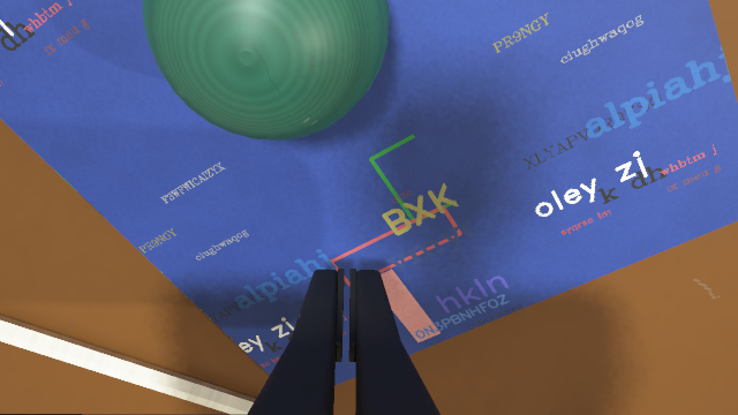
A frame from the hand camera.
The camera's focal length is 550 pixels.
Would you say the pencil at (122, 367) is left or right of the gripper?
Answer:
left
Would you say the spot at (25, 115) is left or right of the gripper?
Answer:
left
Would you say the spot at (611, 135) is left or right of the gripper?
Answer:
right
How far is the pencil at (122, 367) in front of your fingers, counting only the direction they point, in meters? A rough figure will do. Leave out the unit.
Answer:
0.02
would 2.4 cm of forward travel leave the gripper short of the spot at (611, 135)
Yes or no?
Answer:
No
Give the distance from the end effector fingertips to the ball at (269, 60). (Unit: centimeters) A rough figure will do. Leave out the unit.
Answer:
7
